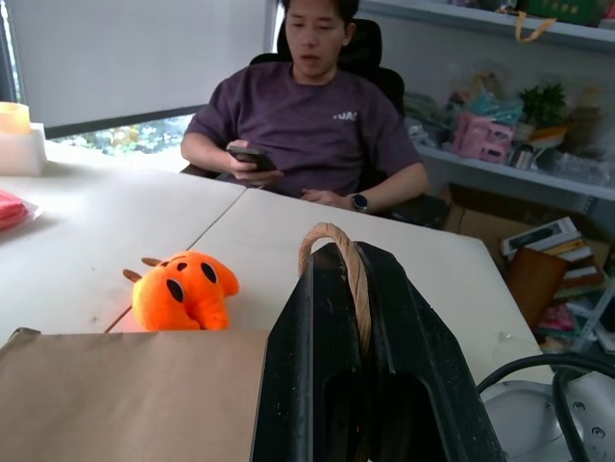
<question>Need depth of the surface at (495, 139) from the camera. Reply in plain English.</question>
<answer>Somewhere near 54.1 inches.</answer>
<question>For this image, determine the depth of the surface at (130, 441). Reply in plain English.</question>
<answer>That's 8.3 inches.</answer>
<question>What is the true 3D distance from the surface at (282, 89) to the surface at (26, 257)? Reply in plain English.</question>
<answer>About 31.7 inches apart.</answer>
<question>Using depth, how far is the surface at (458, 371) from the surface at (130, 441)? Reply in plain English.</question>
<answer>My estimate is 8.5 inches.</answer>
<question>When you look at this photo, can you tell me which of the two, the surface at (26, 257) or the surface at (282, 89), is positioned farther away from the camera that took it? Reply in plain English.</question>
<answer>The surface at (282, 89), I'd say.</answer>
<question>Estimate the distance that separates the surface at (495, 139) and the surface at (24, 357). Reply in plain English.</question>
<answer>They're about 58.4 inches apart.</answer>
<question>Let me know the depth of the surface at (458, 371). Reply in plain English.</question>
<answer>Estimated at 2.4 inches.</answer>
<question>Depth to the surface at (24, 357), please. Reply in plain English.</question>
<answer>I'd say 9.5 inches.</answer>
